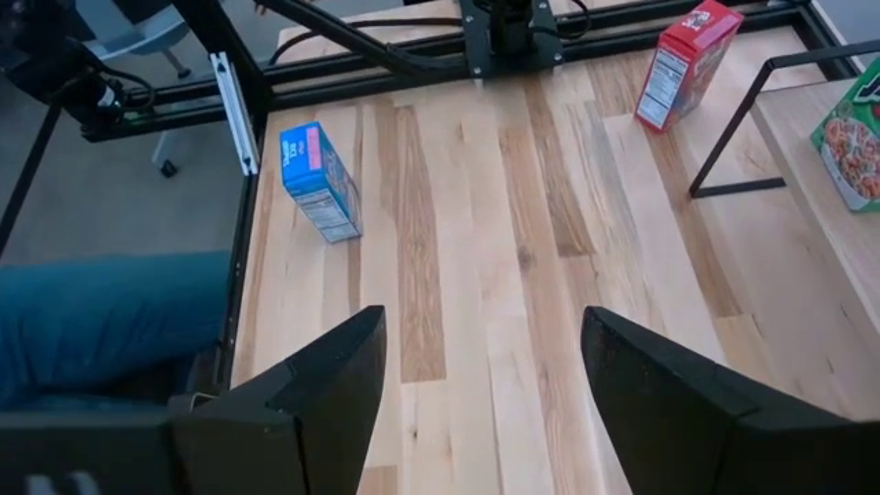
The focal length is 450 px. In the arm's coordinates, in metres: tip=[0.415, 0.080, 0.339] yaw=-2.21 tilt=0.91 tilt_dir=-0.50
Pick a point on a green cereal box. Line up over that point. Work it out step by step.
Green cereal box: at (847, 131)
Where the gripper would land: (523, 464)
Offset right in the image ≈ 0.241 m
Offset up in the image ≈ 0.189 m
Image right, in the arm's axes = (cos(yaw), sin(yaw)) = (cos(-2.21), sin(-2.21)) = (-0.597, -0.803)
Image up, in the arm's axes = (-sin(yaw), cos(yaw)) = (0.803, -0.597)
Move = offset right × image right + offset up × image up = 0.241 × (-0.597, -0.803) + 0.189 × (0.803, -0.597) = (0.008, -0.306) m
New position = tip + move = (0.415, 0.080) + (0.008, -0.306) = (0.423, -0.226) m
Length of the move = √(0.008² + (-0.306)²) = 0.306 m
Lined up to begin with (within 0.02 m)? 0.306 ≥ 0.02, so no
